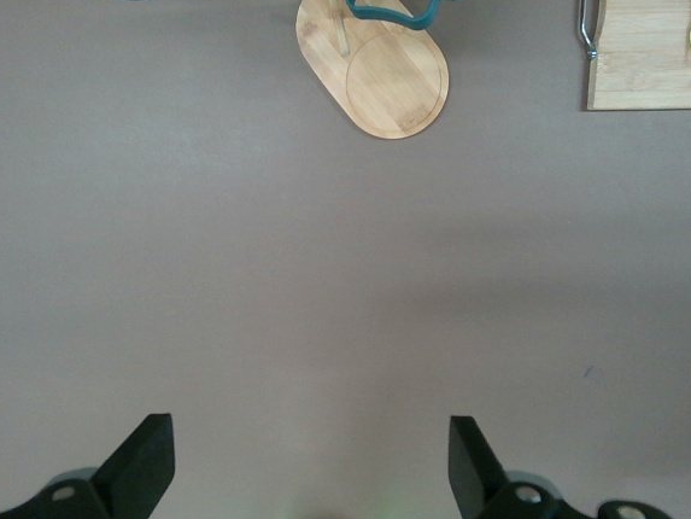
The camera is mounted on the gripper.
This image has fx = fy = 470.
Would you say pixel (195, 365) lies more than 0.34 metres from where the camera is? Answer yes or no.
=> yes
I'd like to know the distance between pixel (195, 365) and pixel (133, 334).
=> 0.10 metres
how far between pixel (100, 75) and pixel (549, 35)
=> 0.57 metres
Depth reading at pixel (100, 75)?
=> 0.59 metres
